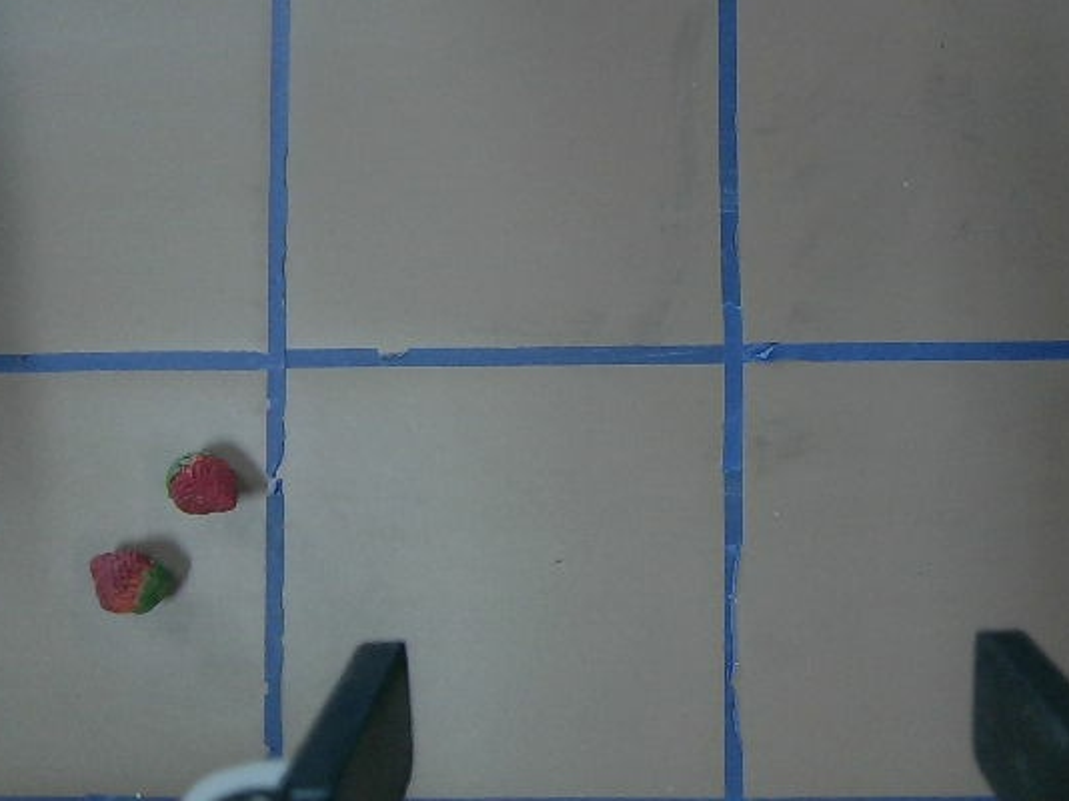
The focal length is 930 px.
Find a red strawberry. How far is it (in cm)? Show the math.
Location: (201, 479)
Opposite edges: (203, 451), (203, 513)
Size in pixels = 513 − 451 = 62 px
Actual size ≈ 3.1 cm
Distance = focal length × actual size ÷ size in pixels = 930 × 3.1 ÷ 62 = 46.5 cm
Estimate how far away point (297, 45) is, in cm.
50.1
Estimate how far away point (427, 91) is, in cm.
50.0
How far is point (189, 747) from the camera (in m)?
0.491
